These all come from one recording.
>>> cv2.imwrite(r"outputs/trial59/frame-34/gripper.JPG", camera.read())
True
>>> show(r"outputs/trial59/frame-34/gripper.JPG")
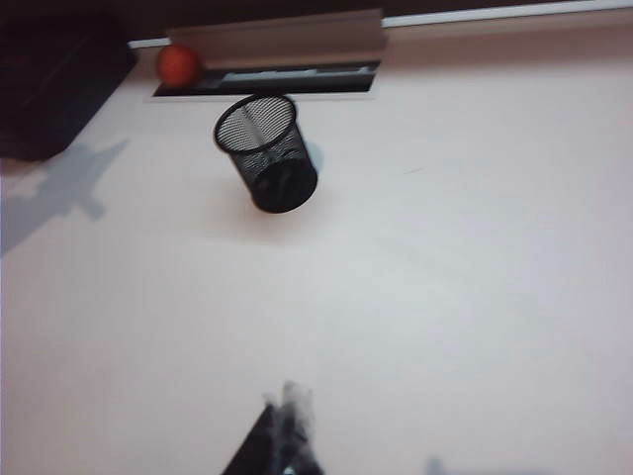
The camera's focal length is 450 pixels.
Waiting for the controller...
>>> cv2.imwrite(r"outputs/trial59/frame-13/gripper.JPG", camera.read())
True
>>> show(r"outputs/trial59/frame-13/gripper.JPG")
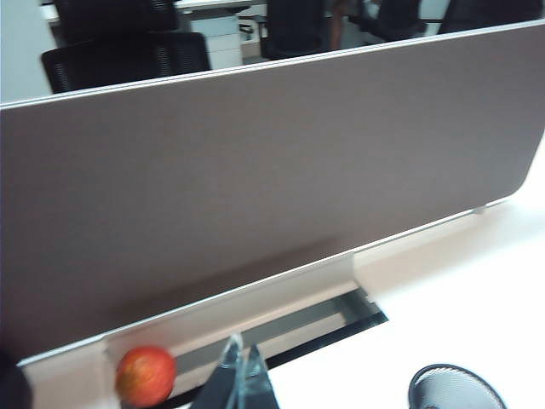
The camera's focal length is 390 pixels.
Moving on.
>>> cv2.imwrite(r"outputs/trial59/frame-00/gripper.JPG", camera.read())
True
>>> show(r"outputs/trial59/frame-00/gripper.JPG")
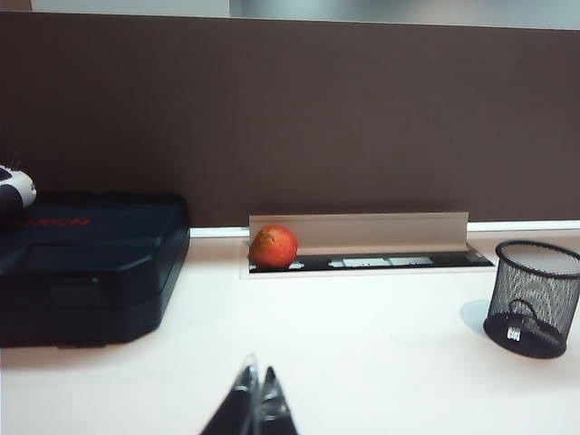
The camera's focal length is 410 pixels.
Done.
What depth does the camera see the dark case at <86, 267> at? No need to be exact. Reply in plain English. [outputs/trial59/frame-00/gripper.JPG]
In camera coordinates, the dark case at <86, 267> has a depth of 0.41 m.
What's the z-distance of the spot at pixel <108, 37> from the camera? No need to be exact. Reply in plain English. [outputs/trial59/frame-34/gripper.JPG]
The depth of the spot at pixel <108, 37> is 0.77 m.
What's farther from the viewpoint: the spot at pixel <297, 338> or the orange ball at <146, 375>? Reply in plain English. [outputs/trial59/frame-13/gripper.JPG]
Of the spot at pixel <297, 338> and the orange ball at <146, 375>, the more distant from the viewpoint is the spot at pixel <297, 338>.
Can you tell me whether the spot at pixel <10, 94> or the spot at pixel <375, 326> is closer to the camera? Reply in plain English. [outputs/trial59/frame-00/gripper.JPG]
Comparing the spot at pixel <10, 94> with the spot at pixel <375, 326>, the nearer to the camera is the spot at pixel <375, 326>.
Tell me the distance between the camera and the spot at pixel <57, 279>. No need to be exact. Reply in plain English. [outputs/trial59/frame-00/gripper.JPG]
The spot at pixel <57, 279> sits 0.40 m from the camera.
